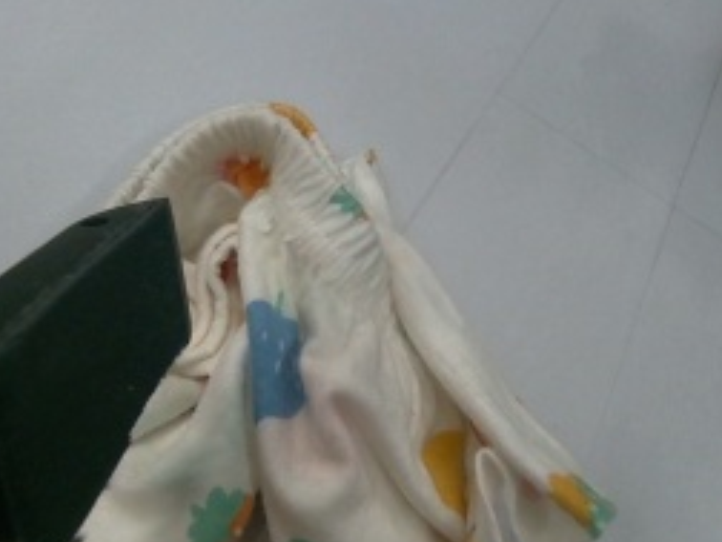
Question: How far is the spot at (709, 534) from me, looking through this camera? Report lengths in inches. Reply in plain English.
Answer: Looks like 7.5 in.

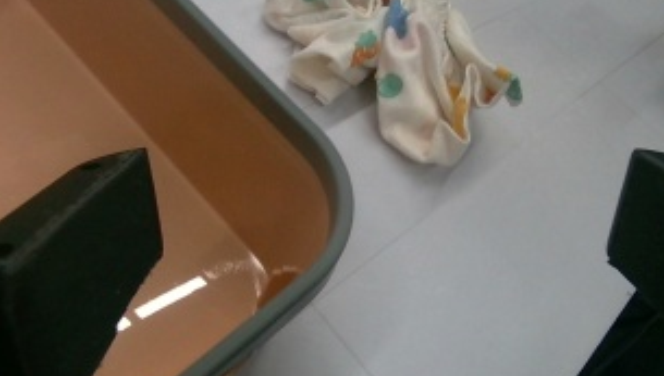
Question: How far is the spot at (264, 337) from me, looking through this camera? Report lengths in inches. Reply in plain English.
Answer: Looks like 4.5 in.

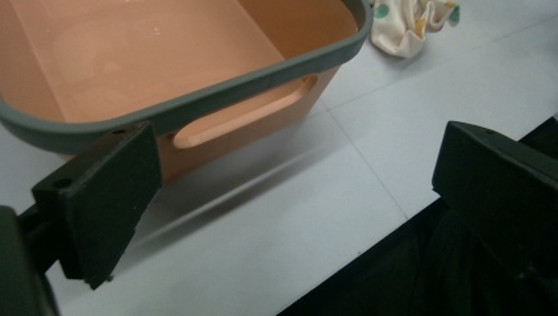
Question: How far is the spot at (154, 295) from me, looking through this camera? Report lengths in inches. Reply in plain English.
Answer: Looks like 6.1 in.

